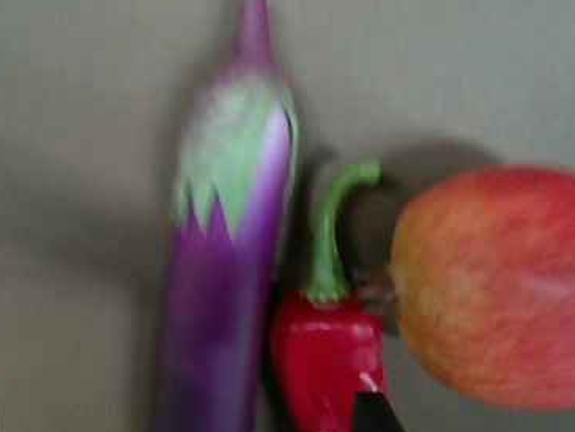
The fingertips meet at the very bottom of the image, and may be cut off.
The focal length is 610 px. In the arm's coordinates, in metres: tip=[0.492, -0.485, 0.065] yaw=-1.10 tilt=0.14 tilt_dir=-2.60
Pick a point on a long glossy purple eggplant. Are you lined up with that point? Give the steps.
Long glossy purple eggplant: pixel (222, 333)
Where the gripper would land: (179, 348)
Error right in the picture ≈ 0.014 m
Error up in the picture ≈ 0.006 m
Picture right, in the arm's axes = (cos(yaw), sin(yaw)) = (cos(-1.10), sin(-1.10)) = (0.454, -0.891)
Picture up, in the arm's axes = (-sin(yaw), cos(yaw)) = (0.891, 0.454)
Move = error right × picture right + error up × picture up = 0.014 × (0.454, -0.891) + 0.006 × (0.891, 0.454) = (0.012, -0.010) m
Goal = tip + move = (0.492, -0.485) + (0.012, -0.010) = (0.504, -0.495) m
Distance to move = √(0.012² + (-0.010)²) = 0.016 m
Lined up (within 0.02 m)? 0.016 < 0.02, so yes
